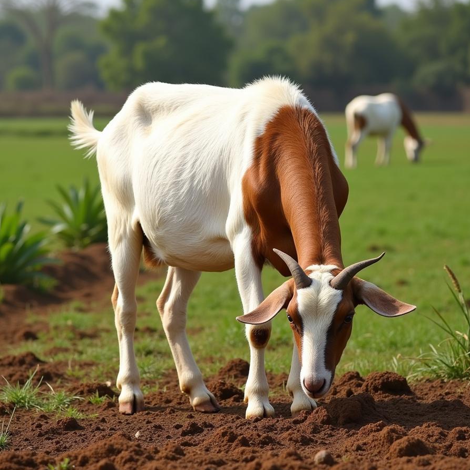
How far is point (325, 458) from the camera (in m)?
3.961
